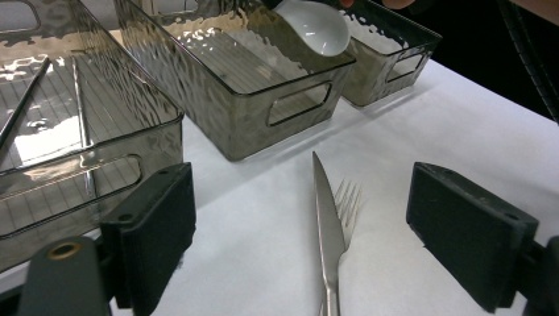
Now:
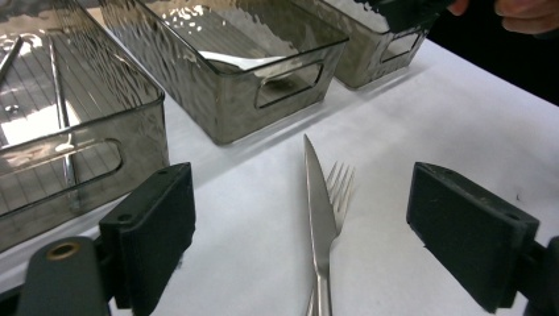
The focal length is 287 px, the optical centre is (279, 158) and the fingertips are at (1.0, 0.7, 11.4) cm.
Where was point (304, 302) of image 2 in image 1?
[313, 314]
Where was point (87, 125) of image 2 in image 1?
[110, 143]
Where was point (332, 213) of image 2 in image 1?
[340, 228]
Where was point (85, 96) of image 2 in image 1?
[104, 113]
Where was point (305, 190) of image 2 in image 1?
[313, 205]
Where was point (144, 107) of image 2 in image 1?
[163, 125]
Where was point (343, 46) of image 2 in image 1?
[350, 67]
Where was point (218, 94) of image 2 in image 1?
[232, 112]
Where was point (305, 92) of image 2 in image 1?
[313, 111]
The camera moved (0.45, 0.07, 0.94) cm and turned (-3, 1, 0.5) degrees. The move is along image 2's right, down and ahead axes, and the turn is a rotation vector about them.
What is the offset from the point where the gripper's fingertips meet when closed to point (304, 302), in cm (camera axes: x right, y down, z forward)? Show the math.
In image 1: (313, 314)
Lens distortion: small
Without the rotation = (313, 314) rotated by (3, -1, -0.5) degrees = (308, 295)
Parallax in y = 295 - 302 = -7 px, too small to triangulate
Depth by eye ~ 18.7 cm
Right of the camera = (x - centre x) * depth / focal length = (304 - 279) * 18.7 / 287 = 1.6 cm
Down from the camera = (y - centre y) * depth / focal length = (302 - 158) * 18.7 / 287 = 9.4 cm
From the fingertips = (right, down, depth) - fingertips = (1.6, 9.4, 18.7) - (1.0, 0.7, 11.4) = (0.6, 8.7, 7.3) cm
Between the fingers? no
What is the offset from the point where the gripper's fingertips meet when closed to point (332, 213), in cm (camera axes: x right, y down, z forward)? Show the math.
In image 1: (340, 228)
Lens distortion: small
Without the rotation = (340, 228) rotated by (3, -1, -0.5) degrees = (335, 212)
Parallax in x = 335 - 332 = 3 px, too small to triangulate
Depth by eye ~ 22.0 cm
Right of the camera = (x - centre x) * depth / focal length = (332 - 279) * 22.0 / 287 = 4.1 cm
Down from the camera = (y - centre y) * depth / focal length = (213 - 158) * 22.0 / 287 = 4.2 cm
From the fingertips = (right, down, depth) - fingertips = (4.1, 4.2, 22.0) - (1.0, 0.7, 11.4) = (3.1, 3.5, 10.6) cm
Between the fingers? no
